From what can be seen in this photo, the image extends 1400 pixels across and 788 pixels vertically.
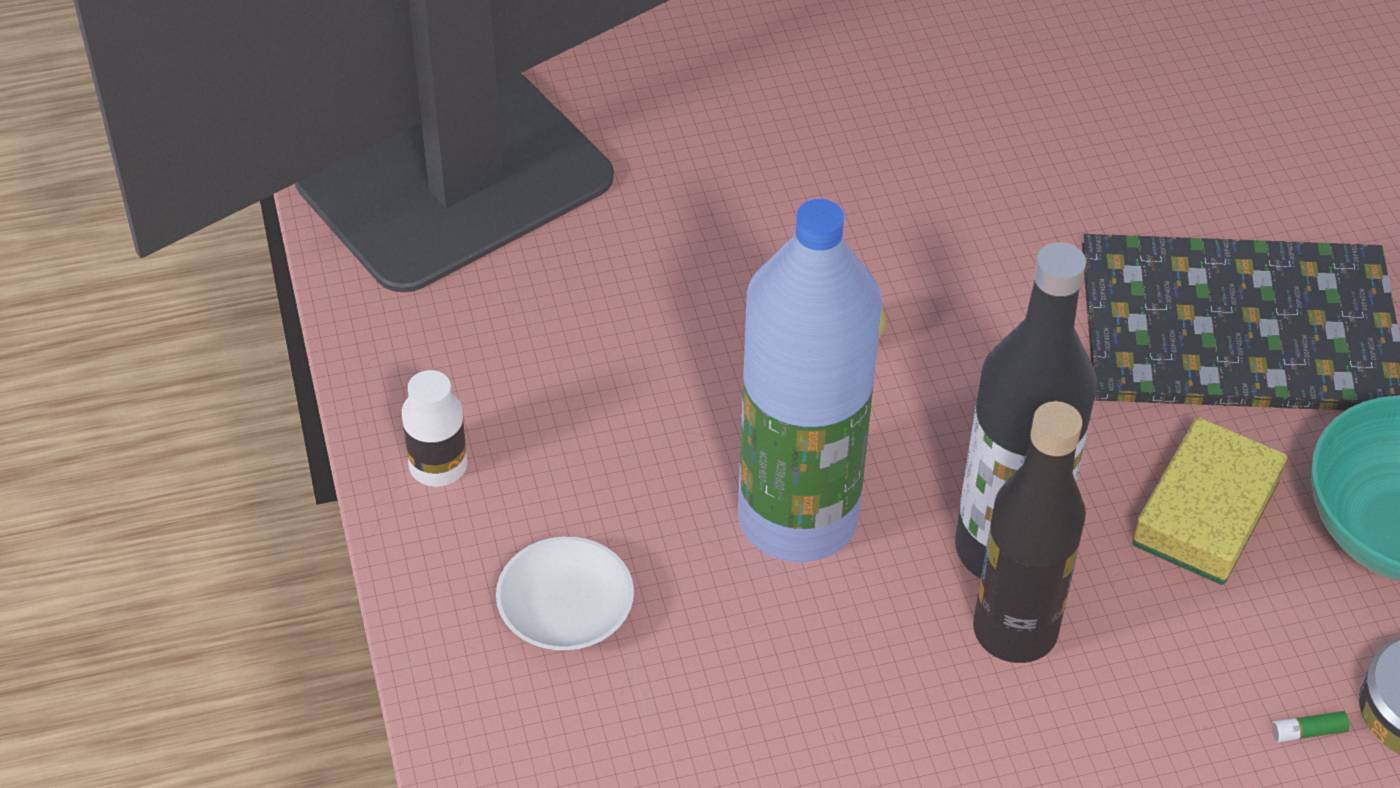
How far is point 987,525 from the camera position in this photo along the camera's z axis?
5.452 ft

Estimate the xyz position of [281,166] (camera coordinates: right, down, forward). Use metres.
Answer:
(-0.314, -0.171, 1.809)

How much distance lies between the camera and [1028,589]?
1597 millimetres

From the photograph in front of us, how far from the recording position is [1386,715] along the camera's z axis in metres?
1.60

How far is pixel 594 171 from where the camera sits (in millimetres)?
1947

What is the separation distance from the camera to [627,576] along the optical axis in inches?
66.32

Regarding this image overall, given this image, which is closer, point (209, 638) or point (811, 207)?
point (811, 207)

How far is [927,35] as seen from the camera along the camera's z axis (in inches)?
81.45

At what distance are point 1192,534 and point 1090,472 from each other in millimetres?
104

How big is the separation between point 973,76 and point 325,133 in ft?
1.85

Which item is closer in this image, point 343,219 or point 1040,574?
point 1040,574

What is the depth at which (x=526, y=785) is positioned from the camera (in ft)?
5.25

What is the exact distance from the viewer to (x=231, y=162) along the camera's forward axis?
177.3 cm

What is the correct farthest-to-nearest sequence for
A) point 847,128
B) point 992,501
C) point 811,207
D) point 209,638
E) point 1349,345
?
point 209,638
point 847,128
point 1349,345
point 992,501
point 811,207

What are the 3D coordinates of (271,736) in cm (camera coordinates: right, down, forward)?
(-41.9, 33.5, 235.7)

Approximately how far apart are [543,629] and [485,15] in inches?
18.37

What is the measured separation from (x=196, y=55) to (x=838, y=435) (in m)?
0.52
